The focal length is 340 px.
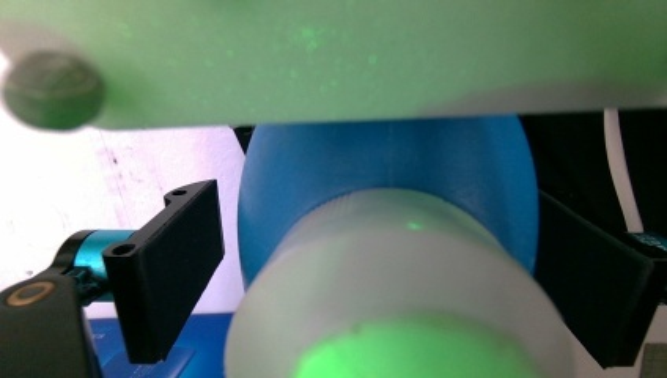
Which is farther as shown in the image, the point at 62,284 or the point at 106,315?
the point at 106,315

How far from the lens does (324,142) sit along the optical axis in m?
0.066

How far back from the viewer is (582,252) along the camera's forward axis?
0.246ft

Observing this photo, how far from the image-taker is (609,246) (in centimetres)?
6.8

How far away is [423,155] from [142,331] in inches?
2.70

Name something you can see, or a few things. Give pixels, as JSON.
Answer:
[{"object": "frosted clear cap", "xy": [394, 290]}]

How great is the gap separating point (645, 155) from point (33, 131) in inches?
20.54

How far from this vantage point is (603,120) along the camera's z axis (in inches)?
11.99

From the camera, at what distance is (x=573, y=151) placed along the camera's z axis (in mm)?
316

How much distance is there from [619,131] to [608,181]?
0.161ft

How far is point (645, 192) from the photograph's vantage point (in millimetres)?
316

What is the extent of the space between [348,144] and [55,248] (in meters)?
0.343

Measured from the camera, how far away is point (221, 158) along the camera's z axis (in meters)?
0.261

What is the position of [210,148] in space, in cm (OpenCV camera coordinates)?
(-9.3, -3.0, 26.0)

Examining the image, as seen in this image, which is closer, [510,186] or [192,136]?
[510,186]

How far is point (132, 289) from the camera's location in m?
0.068

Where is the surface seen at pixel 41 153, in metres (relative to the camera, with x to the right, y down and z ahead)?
(-0.237, -0.028, 0.276)

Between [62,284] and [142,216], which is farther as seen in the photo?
[142,216]
